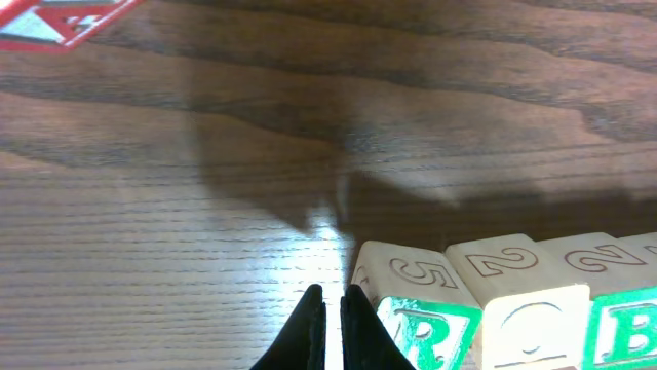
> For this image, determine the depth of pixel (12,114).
Around 3.7 inches.
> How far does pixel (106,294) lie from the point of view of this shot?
Around 4.5 inches.
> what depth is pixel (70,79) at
Around 3.6 inches.
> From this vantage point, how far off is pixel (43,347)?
Around 4.7 inches.
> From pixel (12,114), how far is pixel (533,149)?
Around 6.2 inches.
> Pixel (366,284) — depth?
Around 3.9 inches.
